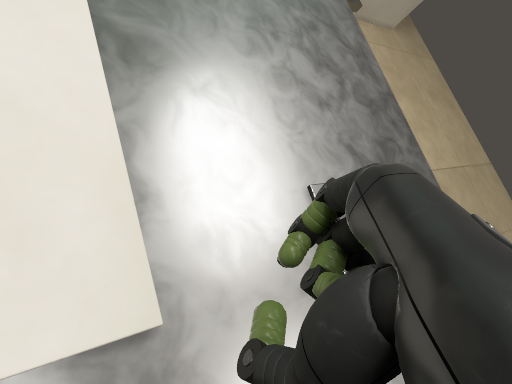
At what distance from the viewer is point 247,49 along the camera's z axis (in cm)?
52.2

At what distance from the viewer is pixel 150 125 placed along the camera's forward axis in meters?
0.38

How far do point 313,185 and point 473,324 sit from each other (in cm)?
39.9

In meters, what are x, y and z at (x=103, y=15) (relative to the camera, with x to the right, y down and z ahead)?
(-0.179, -0.207, 0.405)

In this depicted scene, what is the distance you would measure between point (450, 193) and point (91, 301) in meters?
2.80

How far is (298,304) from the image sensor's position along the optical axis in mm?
384

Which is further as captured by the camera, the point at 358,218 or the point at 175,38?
the point at 175,38

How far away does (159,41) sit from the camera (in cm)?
43.4

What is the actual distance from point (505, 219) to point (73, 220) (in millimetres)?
3453

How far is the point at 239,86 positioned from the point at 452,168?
2.79 m

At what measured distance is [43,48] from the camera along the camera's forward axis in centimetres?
32.4

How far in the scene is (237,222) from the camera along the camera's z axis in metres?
0.39

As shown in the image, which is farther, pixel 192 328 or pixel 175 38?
pixel 175 38

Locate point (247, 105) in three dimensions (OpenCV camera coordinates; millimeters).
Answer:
(-12, -118, 471)

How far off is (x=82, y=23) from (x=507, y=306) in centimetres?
41.9

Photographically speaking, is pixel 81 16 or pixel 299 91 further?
pixel 299 91

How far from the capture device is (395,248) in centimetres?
9.6

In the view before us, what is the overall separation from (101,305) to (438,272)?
0.25m

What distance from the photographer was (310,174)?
0.48 meters

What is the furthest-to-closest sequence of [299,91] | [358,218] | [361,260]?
[299,91]
[361,260]
[358,218]

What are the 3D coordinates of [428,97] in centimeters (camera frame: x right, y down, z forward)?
(154.3, -84.5, 309.0)

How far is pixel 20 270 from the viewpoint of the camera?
245 millimetres

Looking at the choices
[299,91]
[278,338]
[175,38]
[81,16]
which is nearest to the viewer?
[278,338]
